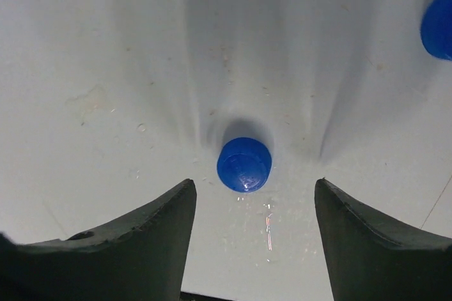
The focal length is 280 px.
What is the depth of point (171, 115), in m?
0.15
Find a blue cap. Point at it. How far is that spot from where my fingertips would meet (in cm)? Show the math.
Where the fingertips would meet: pixel (254, 186), depth ≈ 14.9 cm
Blue cap: pixel (243, 165), depth ≈ 14.8 cm
Forward = object depth - fingertip depth = 14.8 - 14.9 = -0.1 cm
Right of the fingertips ≈ -0.6 cm
Down from the fingertips ≈ -1.1 cm
Total distance = √(forward² + right² + down²) = √((-0.1)² + (-0.6)² + (-1.1)²) = 1.3 cm
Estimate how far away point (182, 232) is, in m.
0.12
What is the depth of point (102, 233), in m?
0.08
